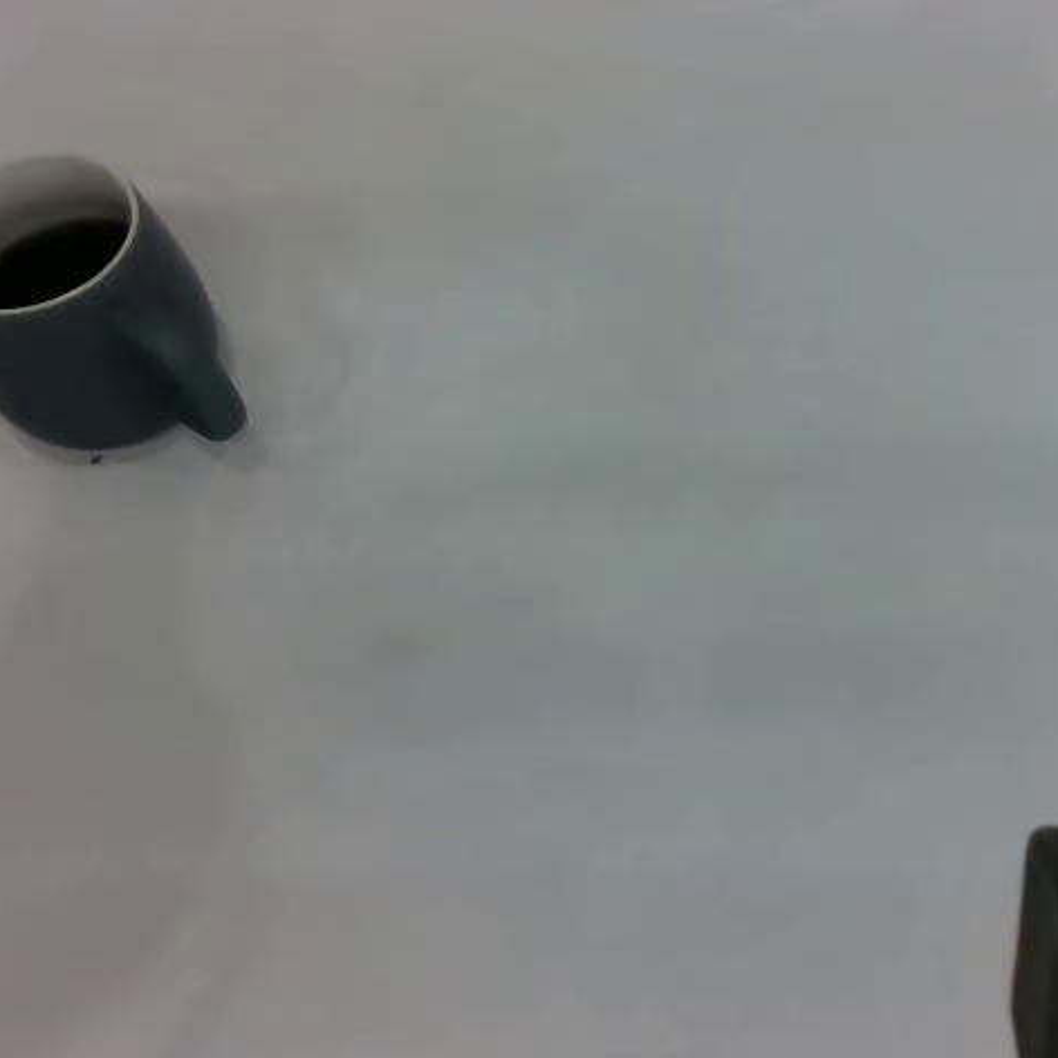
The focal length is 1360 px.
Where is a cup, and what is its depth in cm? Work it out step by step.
Position in the image: (72, 339)
Edge pixels: (64, 158), (114, 448)
Size in pixels = sqrt((114 - 64)**2 + (448 - 158)**2) = 294 px
Physical size ~ 11.2 cm
Distance = focal length * physical size / size in pixels = 1360 * 11.2 / 294 = 51.8 cm
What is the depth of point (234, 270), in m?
0.604
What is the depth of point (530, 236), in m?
0.617
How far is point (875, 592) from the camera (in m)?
0.530
